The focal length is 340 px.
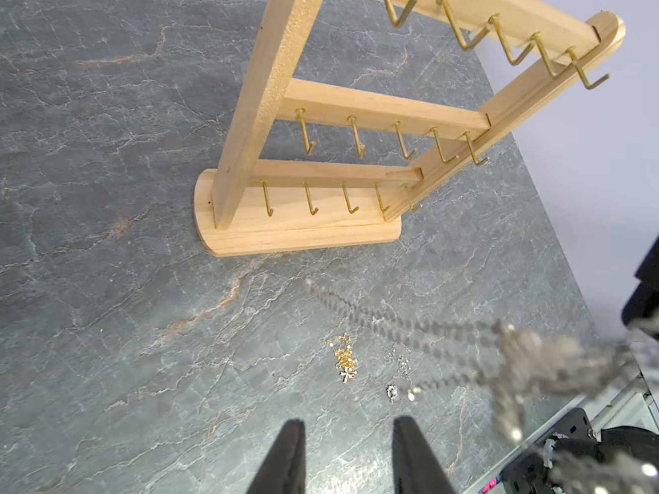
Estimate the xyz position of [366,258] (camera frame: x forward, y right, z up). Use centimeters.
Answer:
(41.9, 4.7, -1.4)

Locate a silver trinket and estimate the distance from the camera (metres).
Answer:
(399, 381), 0.384 metres

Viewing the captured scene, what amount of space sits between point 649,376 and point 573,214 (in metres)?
0.707

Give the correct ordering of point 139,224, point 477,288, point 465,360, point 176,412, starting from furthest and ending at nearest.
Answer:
point 477,288 → point 465,360 → point 139,224 → point 176,412

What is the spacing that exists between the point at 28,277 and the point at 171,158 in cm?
15.4

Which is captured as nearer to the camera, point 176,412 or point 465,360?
point 176,412

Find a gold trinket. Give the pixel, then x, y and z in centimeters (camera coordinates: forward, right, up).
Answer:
(344, 355), at (36.6, 1.7, -11.0)

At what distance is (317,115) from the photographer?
0.229 meters

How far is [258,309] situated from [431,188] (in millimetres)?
221

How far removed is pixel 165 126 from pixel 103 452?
28.3 centimetres

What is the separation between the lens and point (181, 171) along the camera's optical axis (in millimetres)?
355

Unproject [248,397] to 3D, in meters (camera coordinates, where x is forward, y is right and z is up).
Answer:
(0.313, -0.074, -0.130)

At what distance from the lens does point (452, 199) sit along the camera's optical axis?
52.6 cm

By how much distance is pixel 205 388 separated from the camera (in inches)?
11.85

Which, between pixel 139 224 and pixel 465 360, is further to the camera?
pixel 465 360

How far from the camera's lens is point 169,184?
345 mm

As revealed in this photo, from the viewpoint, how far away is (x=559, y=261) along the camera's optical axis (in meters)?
0.605

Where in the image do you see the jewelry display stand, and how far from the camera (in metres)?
(383,106), 0.243 metres

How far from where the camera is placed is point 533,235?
1.952 ft

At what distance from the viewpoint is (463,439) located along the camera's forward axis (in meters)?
0.394
